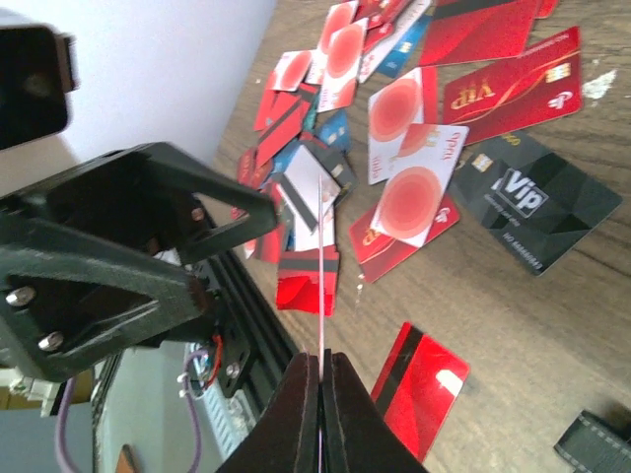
Operator: Give me the depth of the white card at pixel (x=410, y=199).
Robot: 276 millimeters.
Operator: How long does the white card at pixel (x=410, y=199) measure from end to end?
Robot: 85 millimeters.
Operator: Estimate, in the real 3D scene, the distance from the red VIP card at pixel (x=520, y=93) to the white card at pixel (x=410, y=199).
Robot: 93 millimeters.
